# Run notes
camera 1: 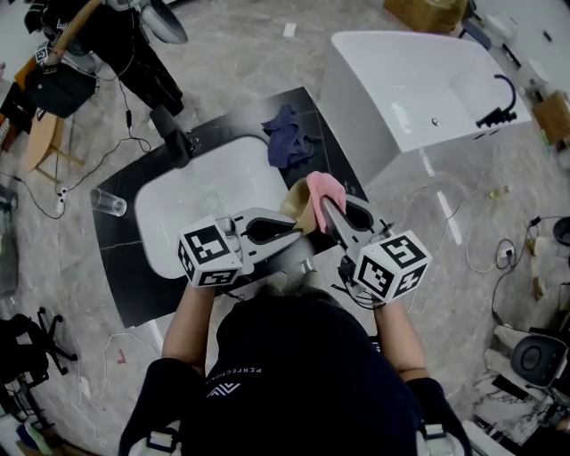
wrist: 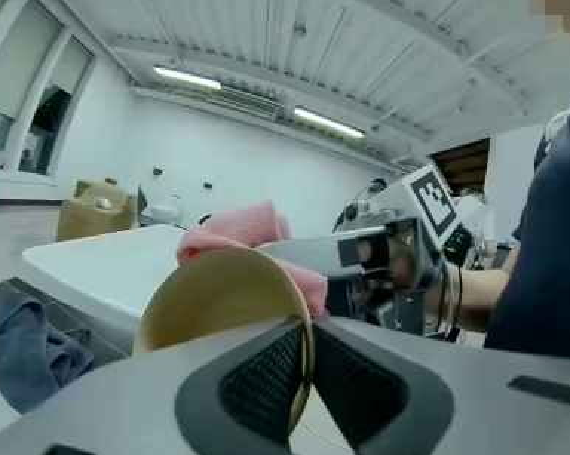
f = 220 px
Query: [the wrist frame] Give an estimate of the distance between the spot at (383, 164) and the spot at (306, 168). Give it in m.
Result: around 1.71 meters
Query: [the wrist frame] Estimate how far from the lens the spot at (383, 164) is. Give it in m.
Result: around 4.49 meters
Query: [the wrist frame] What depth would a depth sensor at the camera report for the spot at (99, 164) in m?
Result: around 3.63 meters
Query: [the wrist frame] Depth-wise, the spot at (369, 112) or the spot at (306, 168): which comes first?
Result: the spot at (369, 112)
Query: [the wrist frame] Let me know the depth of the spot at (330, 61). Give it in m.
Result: around 2.34 meters
